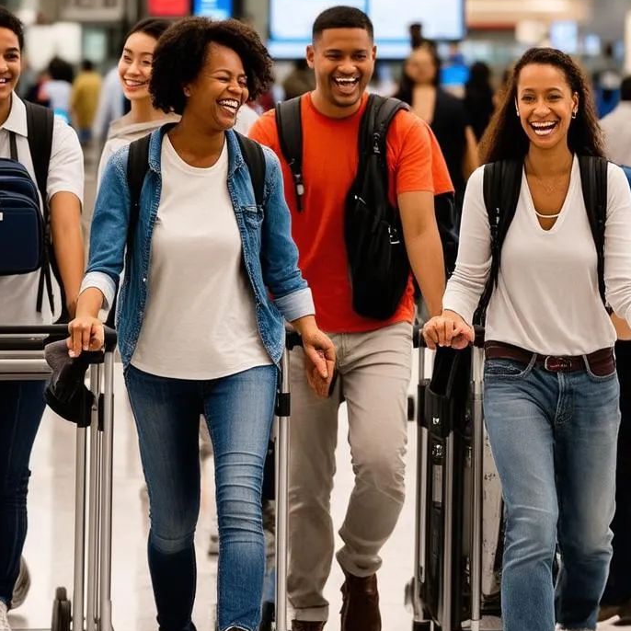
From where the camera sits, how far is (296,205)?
30.1 ft

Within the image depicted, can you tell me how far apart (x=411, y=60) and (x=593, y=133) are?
13216 mm

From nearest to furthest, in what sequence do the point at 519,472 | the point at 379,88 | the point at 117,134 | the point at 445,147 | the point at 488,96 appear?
the point at 519,472, the point at 117,134, the point at 445,147, the point at 488,96, the point at 379,88

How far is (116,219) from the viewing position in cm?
821

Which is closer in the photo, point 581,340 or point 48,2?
point 581,340

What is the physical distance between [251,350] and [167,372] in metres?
0.22

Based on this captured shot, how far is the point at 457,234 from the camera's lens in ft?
34.0

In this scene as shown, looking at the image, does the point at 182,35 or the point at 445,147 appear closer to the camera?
the point at 182,35

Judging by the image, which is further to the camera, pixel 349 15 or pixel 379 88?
pixel 379 88

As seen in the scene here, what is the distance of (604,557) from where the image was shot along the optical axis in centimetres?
840

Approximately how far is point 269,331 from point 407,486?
615cm

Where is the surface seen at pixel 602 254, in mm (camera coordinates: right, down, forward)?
(713, -152, 8240)

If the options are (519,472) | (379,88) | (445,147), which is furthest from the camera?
(379,88)

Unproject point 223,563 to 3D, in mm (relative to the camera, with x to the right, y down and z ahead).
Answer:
(-224, 606, 8087)

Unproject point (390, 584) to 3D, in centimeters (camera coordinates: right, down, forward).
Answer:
(26, 93, 1143)

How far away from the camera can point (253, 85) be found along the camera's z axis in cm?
842

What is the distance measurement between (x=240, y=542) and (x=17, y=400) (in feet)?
3.65

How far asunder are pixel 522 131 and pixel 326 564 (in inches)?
59.3

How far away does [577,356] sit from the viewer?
323 inches

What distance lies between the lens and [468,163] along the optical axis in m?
21.7

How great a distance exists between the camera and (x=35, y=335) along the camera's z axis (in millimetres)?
8546

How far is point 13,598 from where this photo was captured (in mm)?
10264

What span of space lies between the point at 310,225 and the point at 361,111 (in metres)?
0.35
